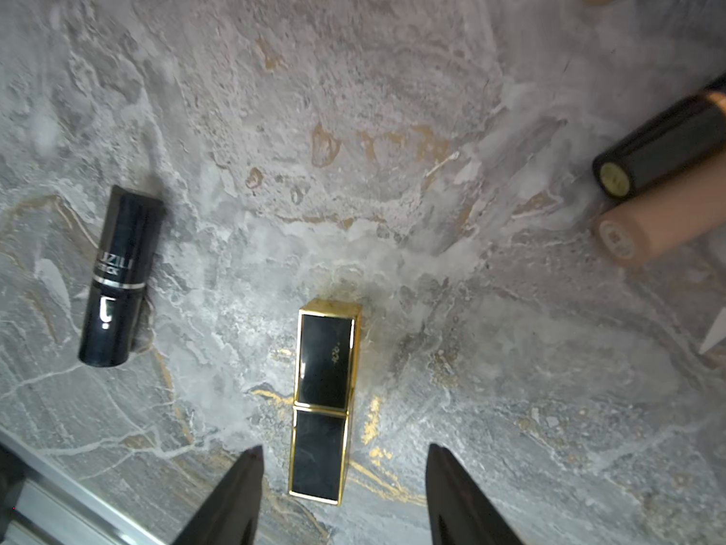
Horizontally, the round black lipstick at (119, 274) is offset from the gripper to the left.
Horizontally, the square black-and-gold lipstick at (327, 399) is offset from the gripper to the left.
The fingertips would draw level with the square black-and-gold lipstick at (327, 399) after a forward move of 32 mm.
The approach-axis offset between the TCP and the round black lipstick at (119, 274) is 64 mm.
